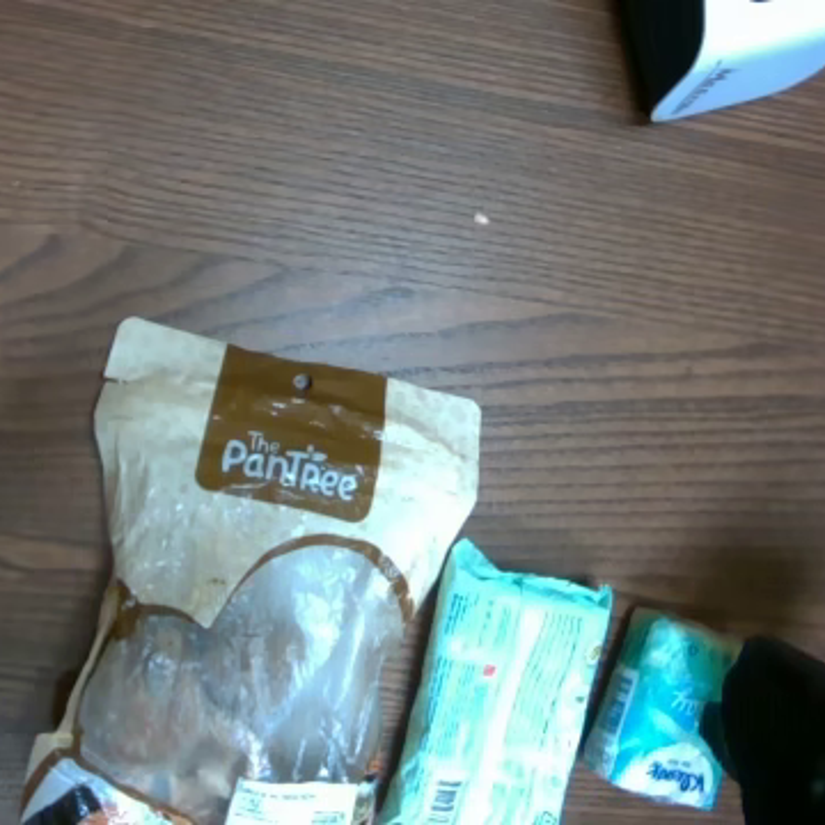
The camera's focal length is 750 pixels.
Split the photo with one vertical cut so the brown Pan Tree pouch and the teal packet near (x=498, y=713) land in different parts: is the teal packet near (x=498, y=713) in the left or right part? Right
Tracing a straight line with your finger from the brown Pan Tree pouch toward the teal packet near (x=498, y=713), do you move right or left? Right
If the robot collected items in top-down order as shown in the photo, which of the brown Pan Tree pouch or the teal packet near (x=498, y=713) would be collected earlier? The brown Pan Tree pouch
